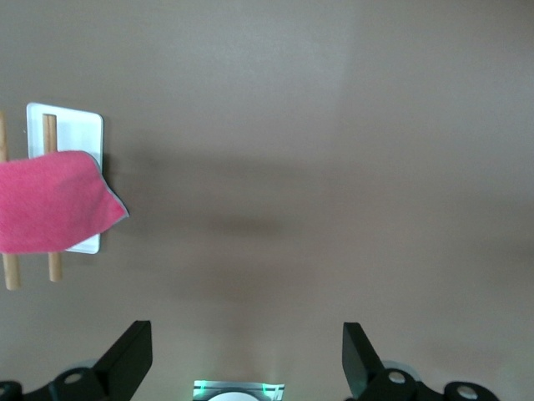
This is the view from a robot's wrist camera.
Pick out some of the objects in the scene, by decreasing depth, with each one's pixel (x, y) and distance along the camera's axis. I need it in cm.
- white plastic tray: [76, 129]; 49.4 cm
- wooden rack: [11, 264]; 45.3 cm
- pink cloth: [55, 201]; 43.0 cm

